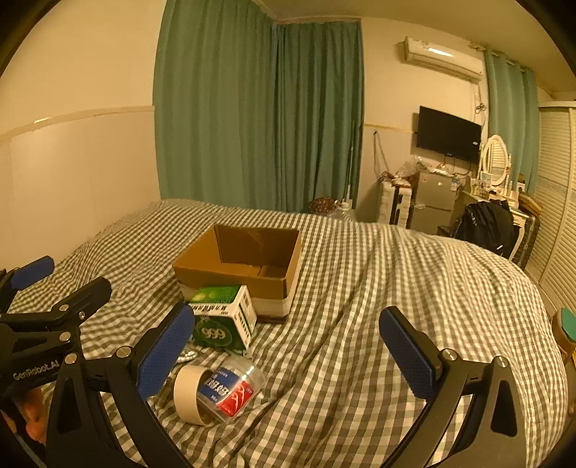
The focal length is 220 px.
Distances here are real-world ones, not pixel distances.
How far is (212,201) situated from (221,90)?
2.652 ft

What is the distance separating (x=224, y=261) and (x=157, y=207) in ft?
1.50

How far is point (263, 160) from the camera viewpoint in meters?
2.10

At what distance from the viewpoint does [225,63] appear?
117.3 centimetres

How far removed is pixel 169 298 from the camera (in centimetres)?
43.9

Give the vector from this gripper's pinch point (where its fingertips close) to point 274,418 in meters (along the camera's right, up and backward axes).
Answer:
(-0.016, -0.173, -0.073)

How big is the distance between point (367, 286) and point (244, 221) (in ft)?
1.60

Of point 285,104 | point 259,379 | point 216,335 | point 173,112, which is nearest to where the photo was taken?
point 259,379

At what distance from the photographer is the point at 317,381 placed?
25.1 cm

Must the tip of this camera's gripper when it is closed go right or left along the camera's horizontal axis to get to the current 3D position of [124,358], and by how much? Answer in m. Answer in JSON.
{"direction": "left", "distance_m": 0.059}

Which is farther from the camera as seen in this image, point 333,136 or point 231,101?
point 333,136

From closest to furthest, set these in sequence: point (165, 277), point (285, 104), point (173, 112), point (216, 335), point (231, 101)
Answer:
point (216, 335), point (165, 277), point (173, 112), point (231, 101), point (285, 104)

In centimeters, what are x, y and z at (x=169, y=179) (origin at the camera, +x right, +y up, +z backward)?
(-64.5, 34.2, -105.5)

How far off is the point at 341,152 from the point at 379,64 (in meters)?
1.12

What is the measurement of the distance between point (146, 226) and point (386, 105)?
2.26 meters

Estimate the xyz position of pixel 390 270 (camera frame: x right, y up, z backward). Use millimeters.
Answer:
(232, -66, -463)

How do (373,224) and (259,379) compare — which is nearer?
(259,379)

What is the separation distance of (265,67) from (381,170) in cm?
160.1

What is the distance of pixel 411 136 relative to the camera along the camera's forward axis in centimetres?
177.4

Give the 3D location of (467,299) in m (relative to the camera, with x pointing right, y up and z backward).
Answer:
(0.348, -0.111, -0.315)

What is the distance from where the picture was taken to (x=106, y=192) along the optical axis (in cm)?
65.2

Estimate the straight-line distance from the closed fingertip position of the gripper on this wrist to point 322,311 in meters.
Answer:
0.28

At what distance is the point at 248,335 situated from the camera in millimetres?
332

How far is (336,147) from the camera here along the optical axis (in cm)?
218.9

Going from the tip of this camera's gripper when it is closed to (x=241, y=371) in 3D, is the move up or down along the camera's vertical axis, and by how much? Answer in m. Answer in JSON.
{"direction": "down", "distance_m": 0.126}

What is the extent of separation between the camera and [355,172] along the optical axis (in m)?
2.16
